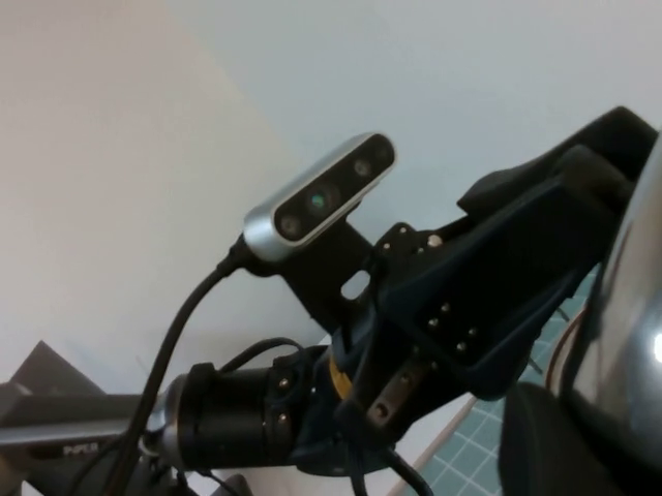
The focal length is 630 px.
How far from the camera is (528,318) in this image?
0.19 meters

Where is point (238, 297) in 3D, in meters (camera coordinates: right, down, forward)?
(-0.160, 0.063, 1.107)

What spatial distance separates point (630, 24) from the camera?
570 millimetres

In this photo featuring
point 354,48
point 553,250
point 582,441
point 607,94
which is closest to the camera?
point 582,441

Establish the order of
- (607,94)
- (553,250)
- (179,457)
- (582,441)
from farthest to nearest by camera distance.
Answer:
(607,94) → (179,457) → (553,250) → (582,441)

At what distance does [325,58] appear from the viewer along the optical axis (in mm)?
903

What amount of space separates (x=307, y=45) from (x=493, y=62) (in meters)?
0.31

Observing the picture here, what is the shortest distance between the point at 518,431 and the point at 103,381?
3.273 feet

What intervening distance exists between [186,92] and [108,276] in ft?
1.05

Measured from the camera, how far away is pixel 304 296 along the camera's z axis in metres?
0.25

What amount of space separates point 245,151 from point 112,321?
35.4cm

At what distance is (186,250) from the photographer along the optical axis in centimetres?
104.0

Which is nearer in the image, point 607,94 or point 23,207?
point 607,94

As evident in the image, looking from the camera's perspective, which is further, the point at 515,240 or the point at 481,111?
the point at 481,111

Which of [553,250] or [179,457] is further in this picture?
[179,457]

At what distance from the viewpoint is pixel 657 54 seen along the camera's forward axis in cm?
57.3

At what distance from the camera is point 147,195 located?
3.295 feet

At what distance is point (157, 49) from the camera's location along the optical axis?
3.227ft

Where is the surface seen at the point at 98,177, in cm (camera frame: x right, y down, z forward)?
(-35.3, -13.0, 96.9)

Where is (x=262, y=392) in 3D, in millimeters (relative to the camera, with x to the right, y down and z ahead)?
(-36, 71, 339)

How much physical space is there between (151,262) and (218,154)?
21.1 cm

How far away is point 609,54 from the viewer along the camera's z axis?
1.980 ft

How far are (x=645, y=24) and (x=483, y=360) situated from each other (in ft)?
1.62
